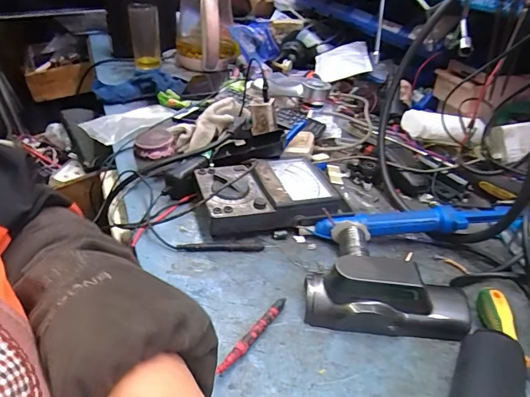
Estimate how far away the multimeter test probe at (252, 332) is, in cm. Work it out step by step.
Edge pixels: (283, 298), (218, 374)
Physical size ≈ 9.3 cm
Size in the image = √((283 − 218)² + (374 − 298)²) = 100 px
Focal length ≈ 410 px
Depth = focal length × physical size ÷ size in the image = 410 × 9.3 ÷ 100 = 38.1 cm
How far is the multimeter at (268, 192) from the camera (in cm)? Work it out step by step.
Edge pixels: (204, 219), (343, 200)
Physical size ≈ 18.3 cm
Size in the image = √((343 − 204)² + (219 − 200)²) = 140 px
Depth = focal length × physical size ÷ size in the image = 410 × 18.3 ÷ 140 = 53.6 cm
